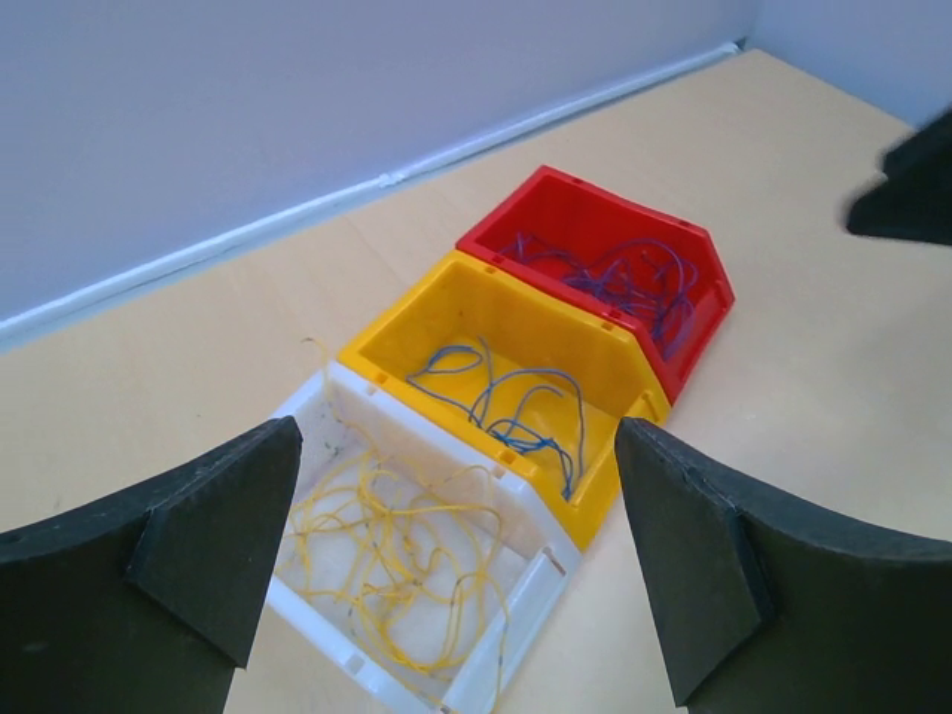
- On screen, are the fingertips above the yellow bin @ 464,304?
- No.
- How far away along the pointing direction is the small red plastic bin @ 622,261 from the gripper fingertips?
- 28cm or so.
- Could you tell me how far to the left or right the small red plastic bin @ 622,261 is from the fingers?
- 12cm right to line up with the small red plastic bin @ 622,261.
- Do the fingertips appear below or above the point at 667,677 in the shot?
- In the shot, the fingertips are above the point at 667,677.
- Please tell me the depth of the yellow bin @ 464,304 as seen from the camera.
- Somewhere near 42cm.
